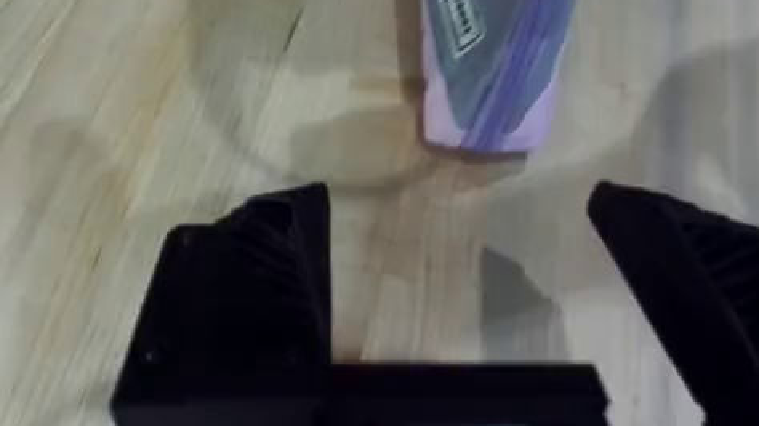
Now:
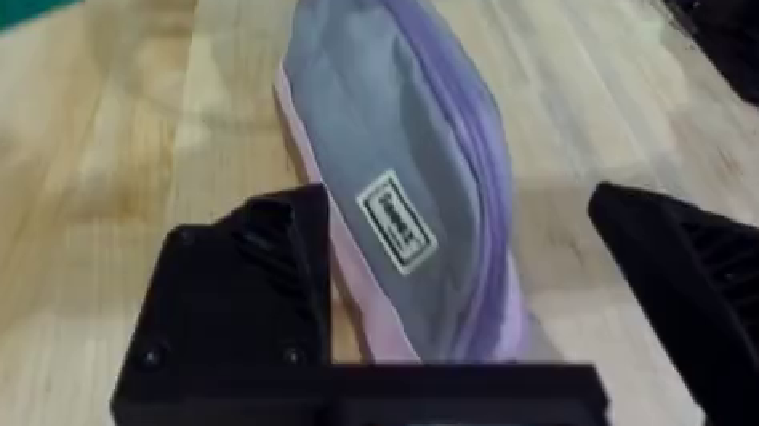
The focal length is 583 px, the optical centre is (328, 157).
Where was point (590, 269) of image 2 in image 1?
[628, 106]
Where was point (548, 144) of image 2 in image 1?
[645, 1]
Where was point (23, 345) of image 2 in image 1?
[203, 46]
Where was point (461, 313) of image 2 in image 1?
[493, 88]
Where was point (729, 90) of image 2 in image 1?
out of view
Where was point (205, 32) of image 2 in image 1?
out of view
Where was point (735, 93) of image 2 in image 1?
out of view
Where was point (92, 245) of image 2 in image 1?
out of view
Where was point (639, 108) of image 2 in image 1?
out of view
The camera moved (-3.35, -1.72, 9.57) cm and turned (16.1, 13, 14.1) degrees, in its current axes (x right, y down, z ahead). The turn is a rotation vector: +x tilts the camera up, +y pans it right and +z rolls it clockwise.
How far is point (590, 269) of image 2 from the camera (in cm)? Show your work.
Match in image 1: (628, 106)
Lens distortion: small
Corrected for the turn = (628, 106) rotated by (-16.1, -13, -14.1) degrees = (476, 217)
Parallax in x = 476 - 590 = -114 px
Pixels from centre = 476 - 328 = 148 px
Depth = (focal length * move right - pixels from centre * move ahead) / parallax = (583 * (-3.35) - 148 * 9.57) / (-114) = (-1953.05 - 1416.36) / (-114) = -3369.41 / (-114) = 29.6 cm
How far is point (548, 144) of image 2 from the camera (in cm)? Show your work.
Match in image 1: (645, 1)
Lens distortion: small
Corrected for the turn = (645, 1) rotated by (-16.1, -13, -14.1) degrees = (459, 125)
Parallax in x = 459 - 548 = -89 px
Pixels from centre = 459 - 328 = 131 px
Depth = (focal length * move right - pixels from centre * move ahead) / parallax = (583 * (-3.35) - 131 * 9.57) / (-89) = (-1953.05 - 1253.67) / (-89) = -3206.72 / (-89) = 36.0 cm
